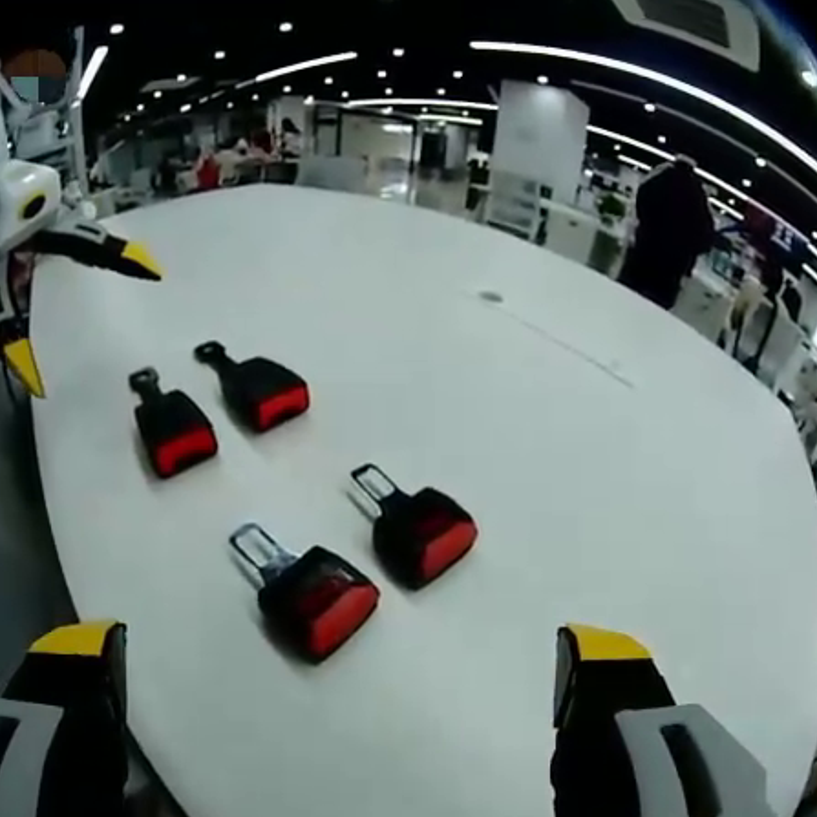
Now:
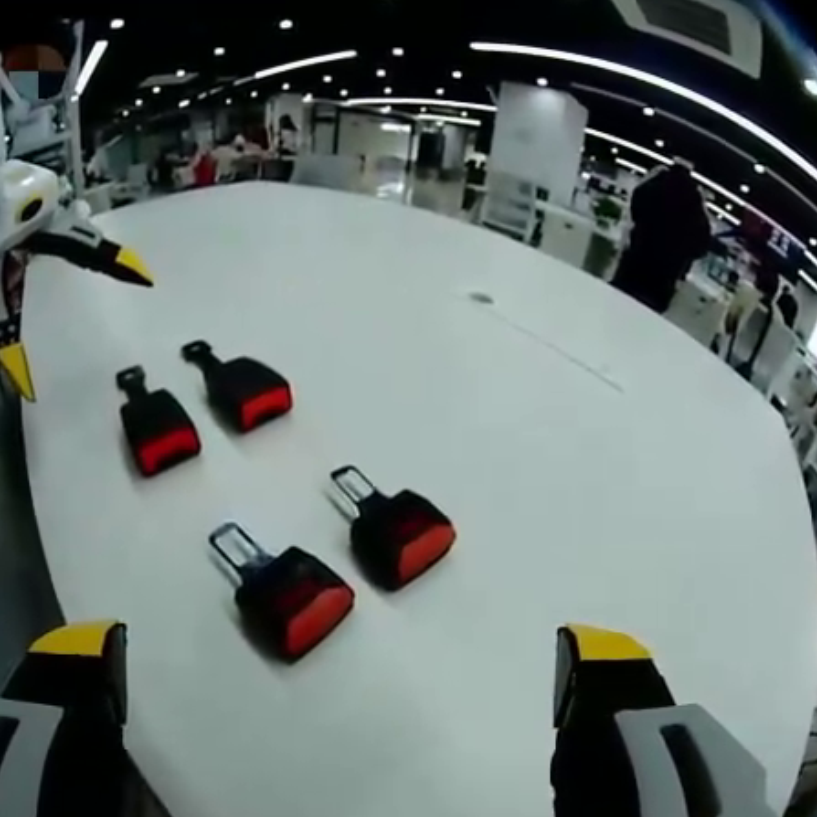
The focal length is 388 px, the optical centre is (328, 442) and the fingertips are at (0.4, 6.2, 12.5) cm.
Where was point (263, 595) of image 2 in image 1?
[286, 596]
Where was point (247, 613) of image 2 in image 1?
[270, 614]
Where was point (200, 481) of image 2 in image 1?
[218, 482]
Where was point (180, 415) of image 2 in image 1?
[196, 416]
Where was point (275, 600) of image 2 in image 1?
[298, 601]
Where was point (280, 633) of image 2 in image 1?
[304, 634]
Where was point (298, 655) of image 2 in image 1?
[323, 656]
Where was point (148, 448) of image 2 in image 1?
[165, 449]
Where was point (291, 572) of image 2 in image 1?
[314, 573]
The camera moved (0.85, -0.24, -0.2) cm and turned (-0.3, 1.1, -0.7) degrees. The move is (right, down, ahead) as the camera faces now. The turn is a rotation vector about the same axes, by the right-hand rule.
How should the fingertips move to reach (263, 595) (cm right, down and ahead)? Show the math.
Same point in image 1: (286, 596)
Lens distortion: too large to triangulate
Depth by eye: about 19.0 cm
Right of the camera: about -3.4 cm
Down from the camera: about 8.0 cm
From the fingertips = (right, down, depth) - fingertips = (-3.4, 8.0, 19.0) - (0.4, 6.2, 12.5) = (-3.8, 1.8, 6.5) cm
Would closing now pinch that exact spot? no
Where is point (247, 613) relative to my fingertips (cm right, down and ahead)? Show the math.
Same point in image 1: (270, 614)
Lens distortion: too large to triangulate
Depth by eye: about 19.3 cm
Right of the camera: about -4.4 cm
Down from the camera: about 9.3 cm
From the fingertips = (right, down, depth) - fingertips = (-4.4, 9.3, 19.3) - (0.4, 6.2, 12.5) = (-4.8, 3.1, 6.8) cm
Would closing now pinch that exact spot? no
